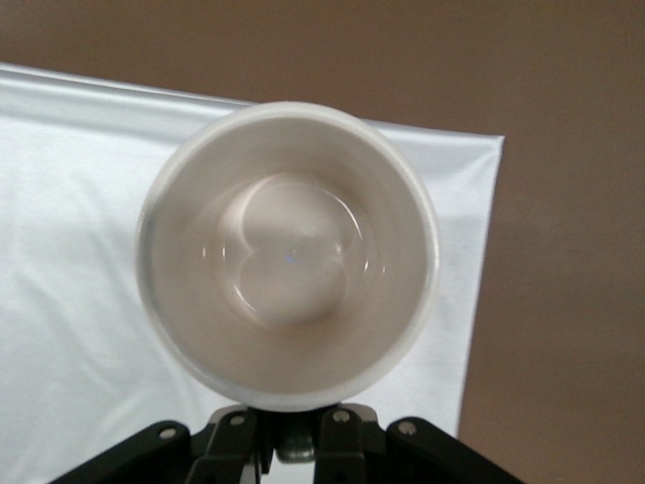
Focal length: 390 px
sensor-to-point x=266, y=382 distance ... 13 cm
sensor-to-point x=490, y=264 distance ... 32 cm
sensor-to-point x=367, y=305 distance ... 19 cm
sensor-to-mug @ x=287, y=251 distance ... 19 cm
sensor-to-point x=515, y=394 distance ... 32 cm
sensor-to-point x=274, y=318 distance ... 19 cm
